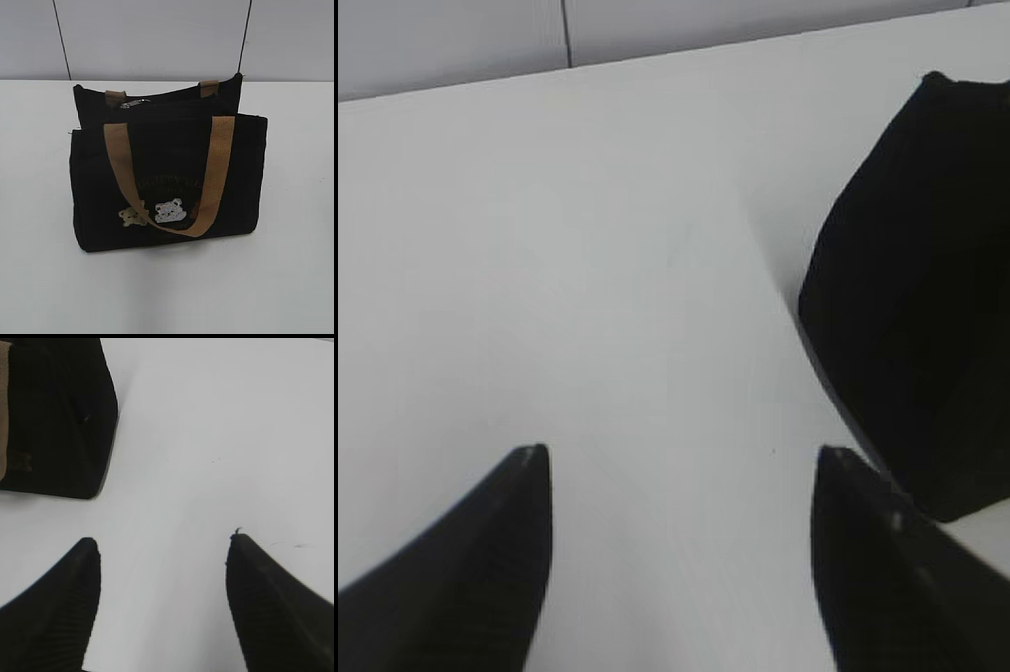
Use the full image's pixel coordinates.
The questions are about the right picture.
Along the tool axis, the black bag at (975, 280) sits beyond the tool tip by 5.5 inches.
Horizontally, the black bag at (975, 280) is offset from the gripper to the right.
